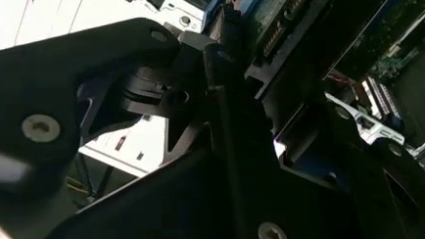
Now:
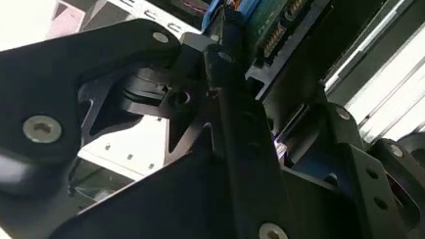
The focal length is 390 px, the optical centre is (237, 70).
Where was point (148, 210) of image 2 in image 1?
on the gripper
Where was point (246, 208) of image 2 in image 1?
on the gripper
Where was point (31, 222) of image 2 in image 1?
on the gripper
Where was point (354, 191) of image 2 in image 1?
on the gripper
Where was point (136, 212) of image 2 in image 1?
on the gripper
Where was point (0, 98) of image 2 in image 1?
on the gripper
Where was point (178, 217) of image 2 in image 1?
on the gripper
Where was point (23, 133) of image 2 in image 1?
on the gripper
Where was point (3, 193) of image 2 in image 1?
on the gripper
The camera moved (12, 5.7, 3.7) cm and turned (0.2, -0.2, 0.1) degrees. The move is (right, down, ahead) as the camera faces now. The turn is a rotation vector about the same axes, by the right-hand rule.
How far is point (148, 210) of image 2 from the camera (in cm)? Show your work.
In image 1: it moves with the camera, so can't triangulate
Estimated depth ≈ 6.7 cm
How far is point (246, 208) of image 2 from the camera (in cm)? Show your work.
In image 1: it moves with the camera, so can't triangulate
Estimated depth ≈ 6.6 cm
